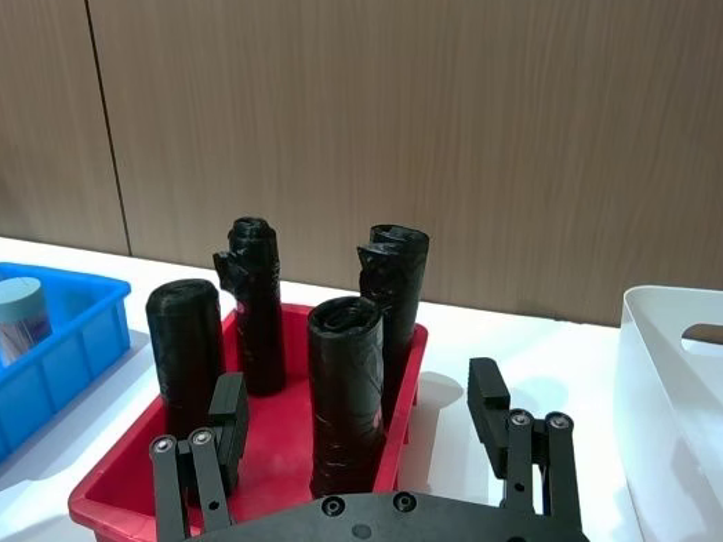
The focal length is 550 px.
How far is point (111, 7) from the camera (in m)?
0.635
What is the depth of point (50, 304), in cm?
57.4
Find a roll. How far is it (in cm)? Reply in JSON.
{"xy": [345, 370], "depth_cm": 30.4}
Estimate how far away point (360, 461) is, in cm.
33.4
